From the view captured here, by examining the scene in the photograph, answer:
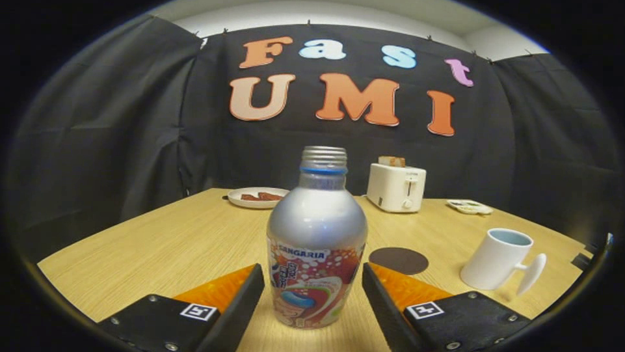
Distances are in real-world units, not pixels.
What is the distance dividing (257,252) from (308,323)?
0.177 m

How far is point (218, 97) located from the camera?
2.576 ft

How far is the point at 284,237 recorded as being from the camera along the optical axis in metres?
0.117

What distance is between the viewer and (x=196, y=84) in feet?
2.567

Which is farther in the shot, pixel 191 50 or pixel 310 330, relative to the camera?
pixel 191 50

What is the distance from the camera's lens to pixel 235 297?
3.48 inches

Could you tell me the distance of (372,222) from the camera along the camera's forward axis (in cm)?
44.0

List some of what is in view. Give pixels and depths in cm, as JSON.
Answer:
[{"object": "bottle", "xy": [317, 244], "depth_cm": 11.2}, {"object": "wooden table", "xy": [177, 244], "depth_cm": 27.0}]

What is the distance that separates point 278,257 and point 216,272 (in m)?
0.151

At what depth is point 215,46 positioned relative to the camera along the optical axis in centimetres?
75.0

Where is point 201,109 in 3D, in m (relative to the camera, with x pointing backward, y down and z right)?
(-0.798, -0.343, -0.474)

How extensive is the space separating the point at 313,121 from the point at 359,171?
271 millimetres

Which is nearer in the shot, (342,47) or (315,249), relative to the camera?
(315,249)

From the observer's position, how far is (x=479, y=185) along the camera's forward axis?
732 mm

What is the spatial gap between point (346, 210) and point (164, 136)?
0.938 m

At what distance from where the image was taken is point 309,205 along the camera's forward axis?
0.398 ft

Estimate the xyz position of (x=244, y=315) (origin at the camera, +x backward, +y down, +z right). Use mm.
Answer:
(-88, 87, -37)

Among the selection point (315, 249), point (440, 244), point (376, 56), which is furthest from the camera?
point (376, 56)
